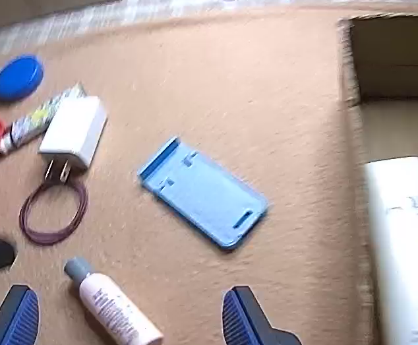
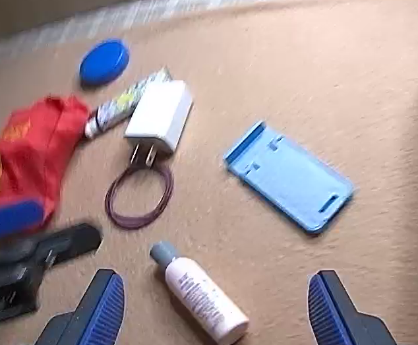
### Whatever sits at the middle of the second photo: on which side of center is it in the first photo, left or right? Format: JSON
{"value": "left"}

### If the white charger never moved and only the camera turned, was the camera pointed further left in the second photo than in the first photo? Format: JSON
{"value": "yes"}

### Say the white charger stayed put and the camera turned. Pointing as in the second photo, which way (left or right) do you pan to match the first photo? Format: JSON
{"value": "right"}

